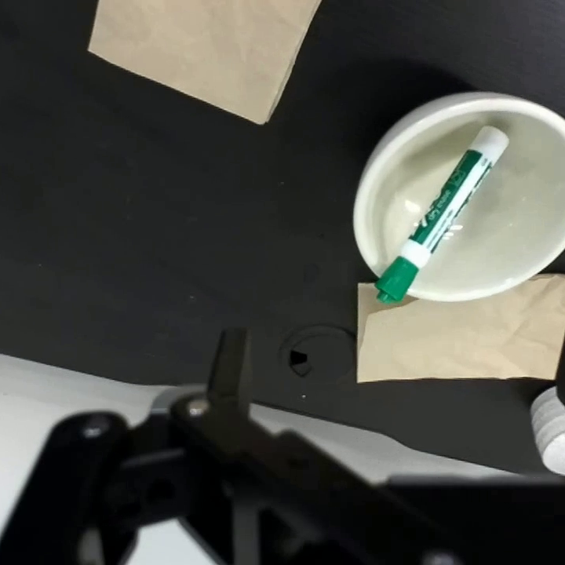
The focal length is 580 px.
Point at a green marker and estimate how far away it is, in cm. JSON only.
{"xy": [487, 147], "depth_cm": 32.2}
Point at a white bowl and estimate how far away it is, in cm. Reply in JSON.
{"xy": [519, 222], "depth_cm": 35.3}
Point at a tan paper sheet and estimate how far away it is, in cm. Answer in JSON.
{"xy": [215, 48], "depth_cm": 31.4}
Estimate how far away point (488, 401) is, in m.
0.514
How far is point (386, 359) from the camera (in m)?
0.467
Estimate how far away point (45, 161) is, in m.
0.353
